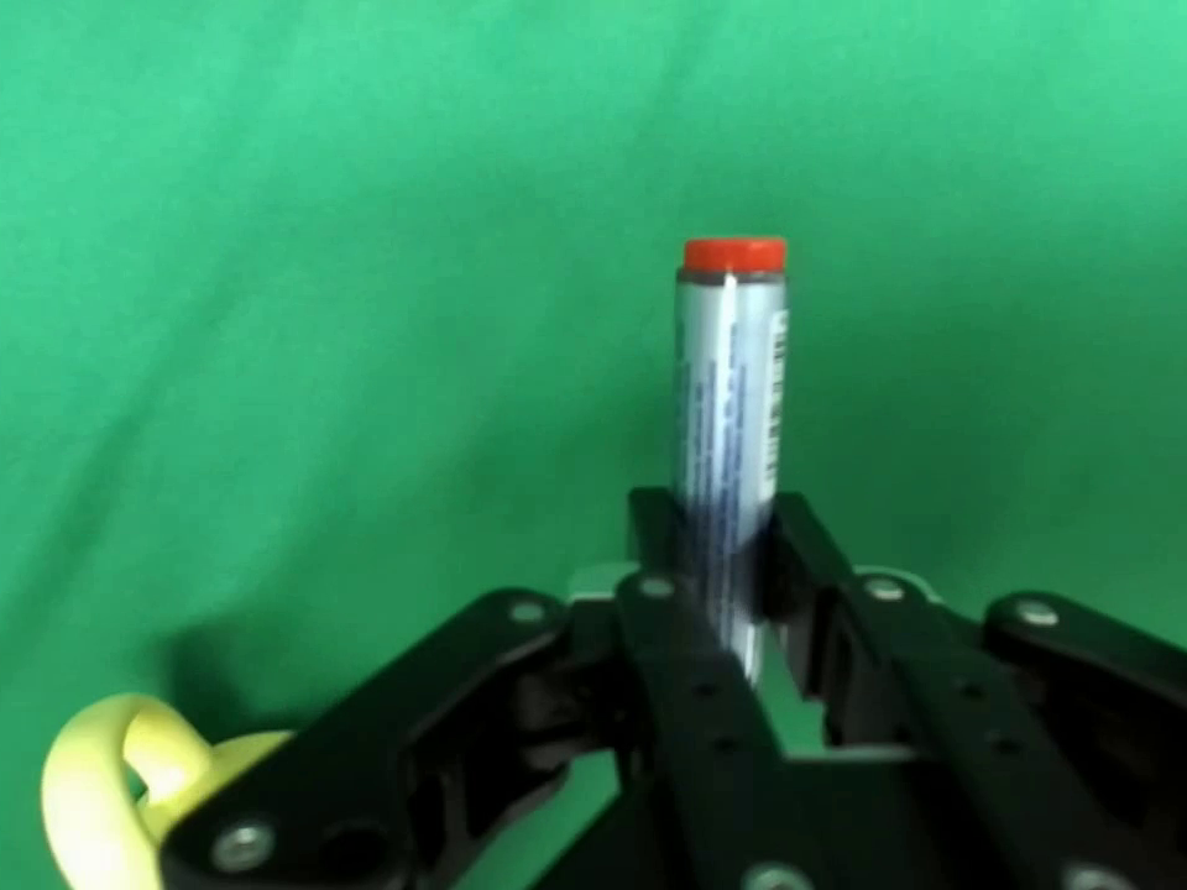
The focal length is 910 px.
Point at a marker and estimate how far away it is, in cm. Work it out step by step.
Location: (732, 383)
Opposite edges: (680, 461), (778, 461)
Span in the image = 778 - 680 = 98 px
Physical span ~ 1.7 cm
Distance = focal length * physical span / span in the image = 910 * 1.7 / 98 = 15.8 cm
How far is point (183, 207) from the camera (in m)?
0.214
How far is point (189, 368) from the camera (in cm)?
22.1
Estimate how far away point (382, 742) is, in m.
0.095
